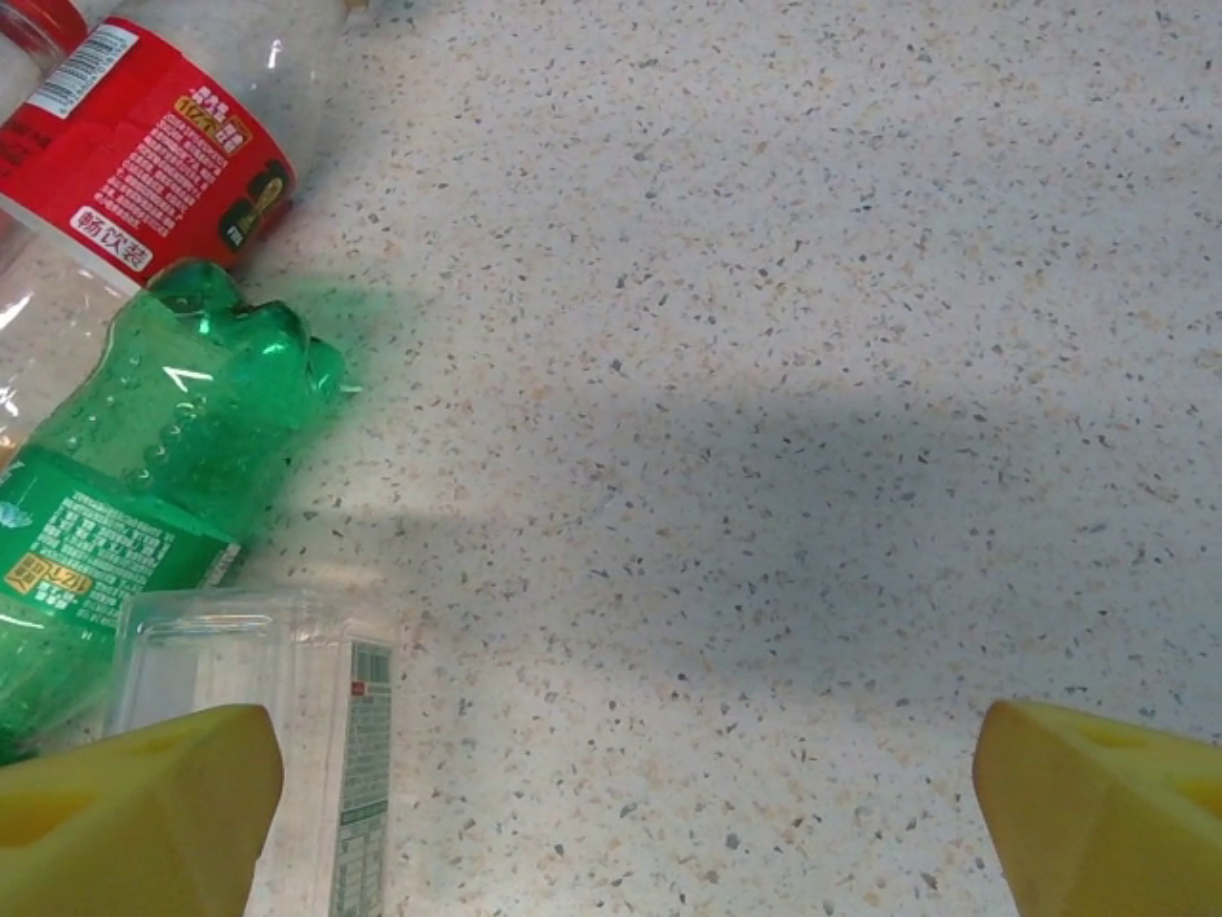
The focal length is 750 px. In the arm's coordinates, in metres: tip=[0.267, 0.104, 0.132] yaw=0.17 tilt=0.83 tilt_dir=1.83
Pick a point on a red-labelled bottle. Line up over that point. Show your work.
Red-labelled bottle: pixel (142, 163)
Spot straight below the gripper: (667, 747)
Error right in the picture ≈ -0.146 m
Error up in the picture ≈ 0.161 m
Picture right, in the arm's axes = (cos(yaw), sin(yaw)) = (cos(0.17), sin(0.17)) = (0.986, 0.169)
Picture up, in the arm's axes = (-sin(yaw), cos(yaw)) = (-0.169, 0.986)
Move = error right · picture right + error up · picture up = -0.146 · (0.986, 0.169) + 0.161 · (-0.169, 0.986) = (-0.171, 0.134) m
New position = tip + move = (0.267, 0.104) + (-0.171, 0.134) = (0.096, 0.238) m
Distance to move = √((-0.171)² + 0.134²) = 0.217 m
Lined up before moving (within 0.02 m)? 0.217 ≥ 0.02, so no
